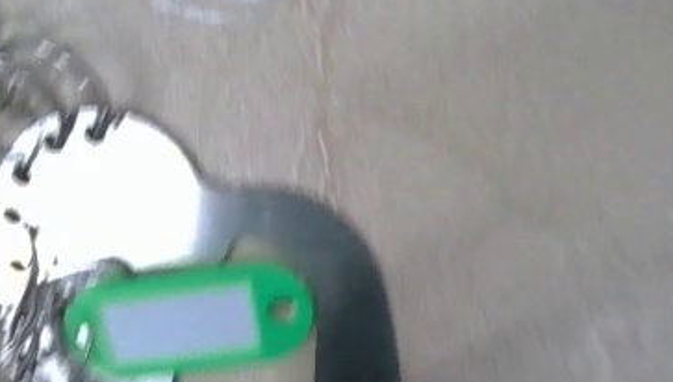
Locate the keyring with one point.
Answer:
[366,332]

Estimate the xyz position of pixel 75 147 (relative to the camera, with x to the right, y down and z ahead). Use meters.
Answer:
(-0.051, -0.008, 0.155)

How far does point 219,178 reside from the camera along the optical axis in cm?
15.4

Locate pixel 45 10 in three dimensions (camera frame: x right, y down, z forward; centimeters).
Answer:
(-5.4, -3.3, 15.2)

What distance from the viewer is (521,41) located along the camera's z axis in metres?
0.14

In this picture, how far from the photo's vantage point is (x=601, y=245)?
0.489ft

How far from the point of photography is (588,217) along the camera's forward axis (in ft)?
0.49

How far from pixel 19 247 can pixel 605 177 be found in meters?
0.11

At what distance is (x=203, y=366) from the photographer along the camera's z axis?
0.16 metres

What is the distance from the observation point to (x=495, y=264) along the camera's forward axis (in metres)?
0.15

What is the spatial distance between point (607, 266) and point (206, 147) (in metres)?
0.08

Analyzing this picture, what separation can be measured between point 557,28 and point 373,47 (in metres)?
0.03

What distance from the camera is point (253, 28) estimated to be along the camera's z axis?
14.9 centimetres

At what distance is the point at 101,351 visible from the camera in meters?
0.16

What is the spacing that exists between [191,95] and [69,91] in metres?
0.02
